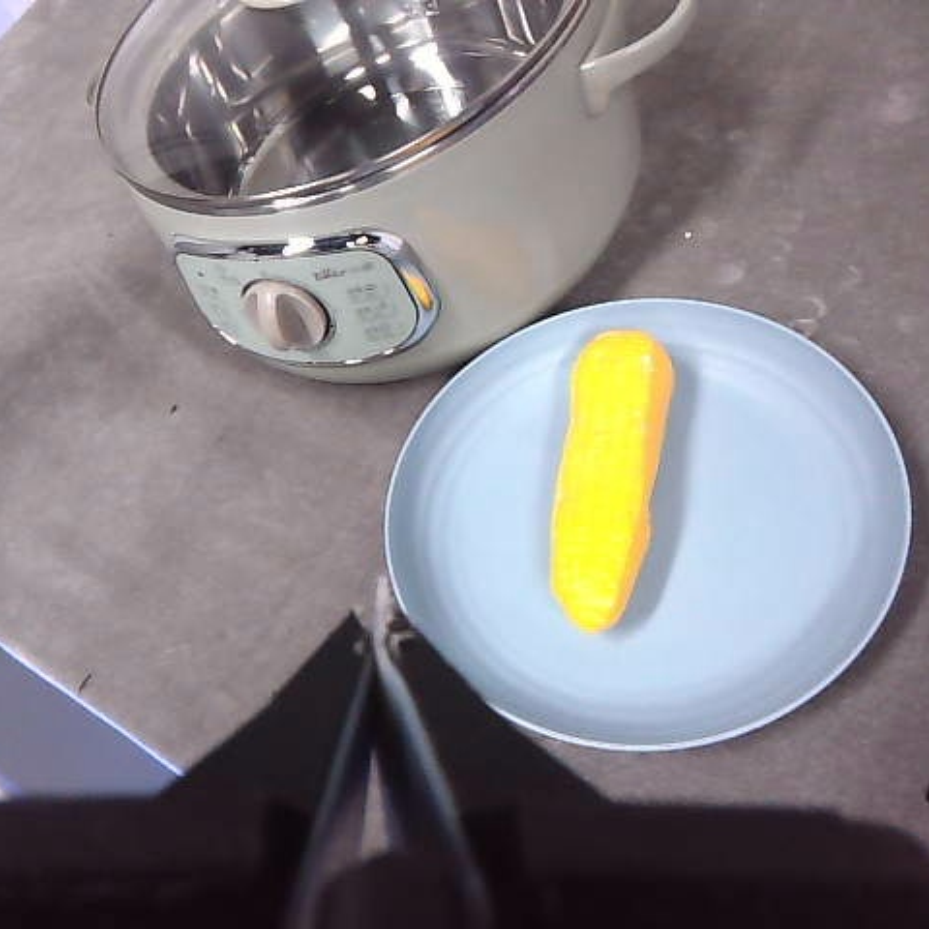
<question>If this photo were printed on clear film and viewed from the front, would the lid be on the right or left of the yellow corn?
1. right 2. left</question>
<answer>2. left</answer>
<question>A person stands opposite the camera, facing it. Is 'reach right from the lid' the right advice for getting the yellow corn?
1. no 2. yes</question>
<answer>1. no</answer>
